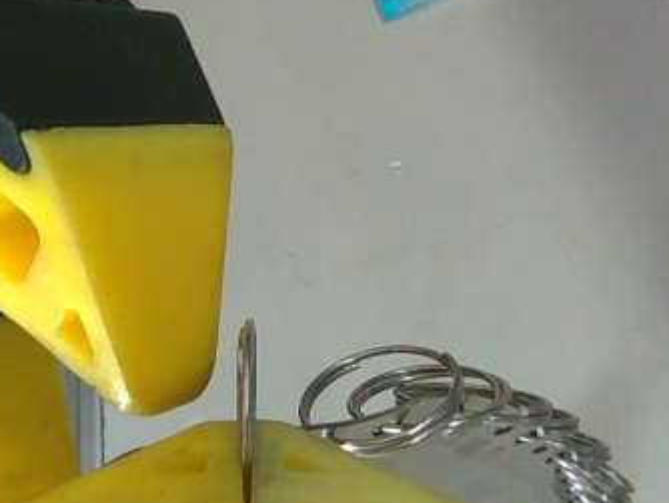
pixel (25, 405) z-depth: 147 millimetres
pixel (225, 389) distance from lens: 356 millimetres
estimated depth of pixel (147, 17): 124 millimetres
